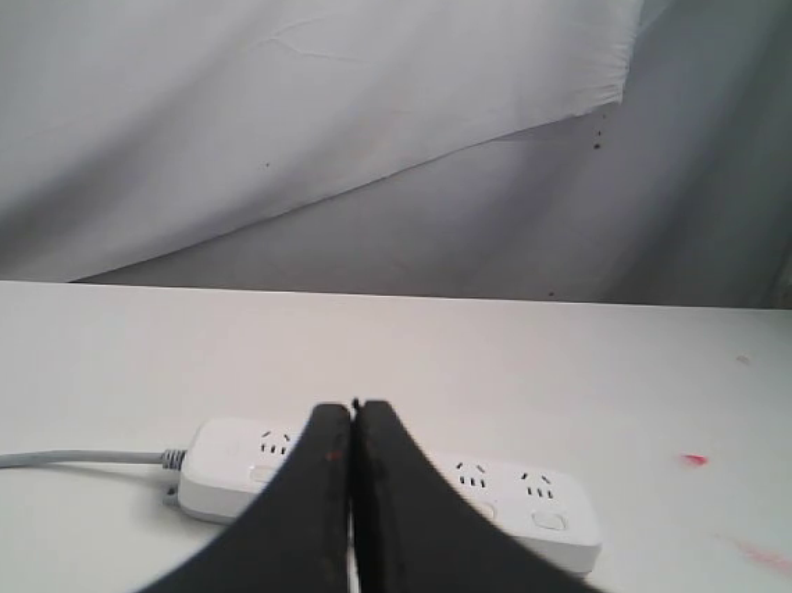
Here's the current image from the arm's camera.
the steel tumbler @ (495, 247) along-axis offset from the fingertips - No steel tumbler in this image
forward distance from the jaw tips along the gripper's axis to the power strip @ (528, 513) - 0.229 m
